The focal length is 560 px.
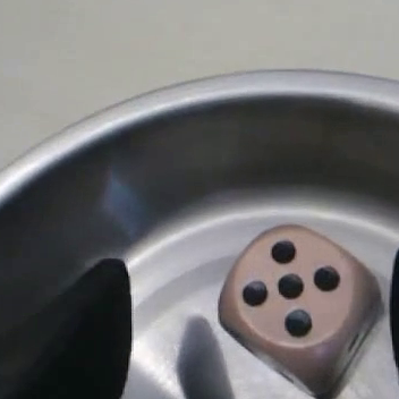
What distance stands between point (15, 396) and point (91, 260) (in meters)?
0.09

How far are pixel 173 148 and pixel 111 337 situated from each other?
0.06 metres

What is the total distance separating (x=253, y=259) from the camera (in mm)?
130

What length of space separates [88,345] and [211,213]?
0.246 ft

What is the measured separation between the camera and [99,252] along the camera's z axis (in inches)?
6.41

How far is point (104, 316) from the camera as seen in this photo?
10.4 centimetres

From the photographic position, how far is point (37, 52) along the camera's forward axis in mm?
223

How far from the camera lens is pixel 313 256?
12.6cm

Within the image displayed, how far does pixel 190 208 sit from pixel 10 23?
0.418ft

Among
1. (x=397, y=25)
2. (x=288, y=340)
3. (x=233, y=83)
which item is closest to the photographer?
(x=288, y=340)

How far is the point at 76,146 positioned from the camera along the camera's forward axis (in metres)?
0.14

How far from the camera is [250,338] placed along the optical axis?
0.407ft

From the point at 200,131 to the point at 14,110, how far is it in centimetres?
9.5

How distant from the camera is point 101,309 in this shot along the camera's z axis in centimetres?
10.2

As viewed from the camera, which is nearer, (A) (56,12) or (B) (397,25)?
(B) (397,25)

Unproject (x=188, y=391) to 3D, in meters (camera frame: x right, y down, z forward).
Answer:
(-0.003, 0.049, 0.149)

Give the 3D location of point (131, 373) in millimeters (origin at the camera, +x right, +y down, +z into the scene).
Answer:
(-18, 46, 154)

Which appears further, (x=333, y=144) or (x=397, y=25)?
(x=397, y=25)

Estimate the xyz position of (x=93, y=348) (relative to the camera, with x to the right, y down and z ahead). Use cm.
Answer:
(-1.8, 2.5, 9.9)

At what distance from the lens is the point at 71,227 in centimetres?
15.4

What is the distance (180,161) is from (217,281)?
36mm

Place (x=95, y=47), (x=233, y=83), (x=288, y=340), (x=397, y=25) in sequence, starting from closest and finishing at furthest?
(x=288, y=340), (x=233, y=83), (x=397, y=25), (x=95, y=47)

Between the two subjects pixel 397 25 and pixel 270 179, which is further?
pixel 397 25
